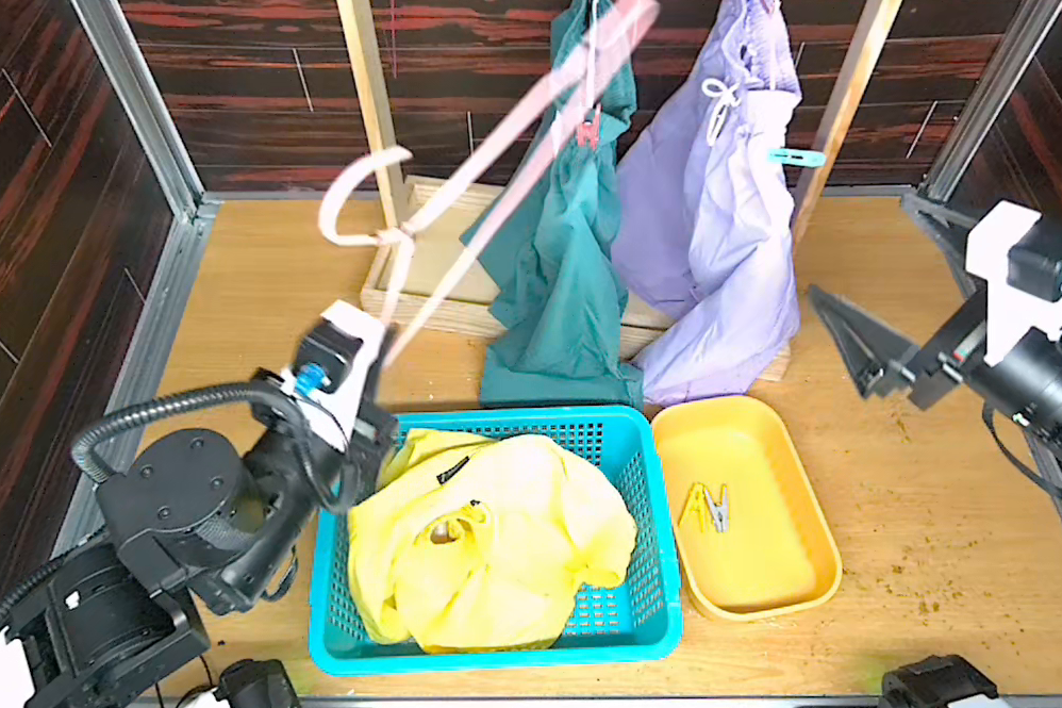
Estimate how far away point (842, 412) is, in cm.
97.9
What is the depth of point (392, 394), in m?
1.007
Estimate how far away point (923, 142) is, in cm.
118.1
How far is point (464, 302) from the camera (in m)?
1.031
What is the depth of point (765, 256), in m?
0.699
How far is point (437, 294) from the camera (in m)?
0.609
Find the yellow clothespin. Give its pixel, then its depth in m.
(697, 509), 0.894 m
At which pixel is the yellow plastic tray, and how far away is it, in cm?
(751, 521), 88.8 cm
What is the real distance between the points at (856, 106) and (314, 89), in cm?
70.7
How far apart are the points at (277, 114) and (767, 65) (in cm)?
68.0
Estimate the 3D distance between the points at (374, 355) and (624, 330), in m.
0.571
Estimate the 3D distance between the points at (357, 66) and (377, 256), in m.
0.302
